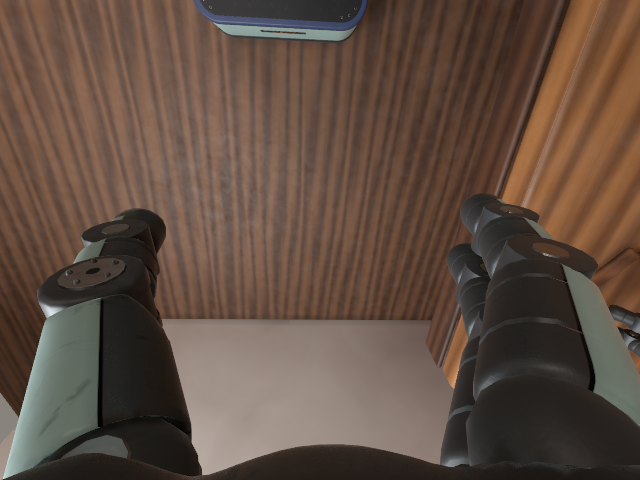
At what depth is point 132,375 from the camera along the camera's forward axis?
0.057 m

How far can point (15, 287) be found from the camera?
1448mm

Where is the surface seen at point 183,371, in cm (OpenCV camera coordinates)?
(-63.2, 60.9, 127.7)

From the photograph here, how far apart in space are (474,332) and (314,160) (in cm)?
117.2

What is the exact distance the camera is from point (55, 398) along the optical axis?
0.168 ft

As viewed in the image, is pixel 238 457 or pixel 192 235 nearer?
pixel 238 457

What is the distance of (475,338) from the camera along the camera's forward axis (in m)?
0.099

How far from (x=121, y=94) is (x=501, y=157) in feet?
4.299

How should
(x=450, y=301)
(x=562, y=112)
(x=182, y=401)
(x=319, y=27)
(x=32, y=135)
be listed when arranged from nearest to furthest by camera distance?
(x=182, y=401) < (x=562, y=112) < (x=450, y=301) < (x=319, y=27) < (x=32, y=135)

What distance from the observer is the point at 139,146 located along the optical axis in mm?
1158

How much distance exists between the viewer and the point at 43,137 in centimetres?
112.9

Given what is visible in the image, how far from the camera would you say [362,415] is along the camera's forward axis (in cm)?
112.9

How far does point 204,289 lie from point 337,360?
0.795m

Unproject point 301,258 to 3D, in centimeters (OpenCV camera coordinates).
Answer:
(-9.6, 9.6, 142.9)

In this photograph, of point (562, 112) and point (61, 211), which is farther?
point (61, 211)

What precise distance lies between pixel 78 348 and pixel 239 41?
48.50 inches

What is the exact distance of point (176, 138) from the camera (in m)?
1.149

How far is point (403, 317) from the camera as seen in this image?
163.5 centimetres

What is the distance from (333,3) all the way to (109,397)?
3.257 ft

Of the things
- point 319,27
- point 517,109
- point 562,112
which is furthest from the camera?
point 319,27

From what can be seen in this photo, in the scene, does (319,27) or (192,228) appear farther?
(192,228)

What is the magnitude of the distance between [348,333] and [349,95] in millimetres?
1175

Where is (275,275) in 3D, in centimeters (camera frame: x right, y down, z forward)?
(-23.7, 18.9, 147.0)
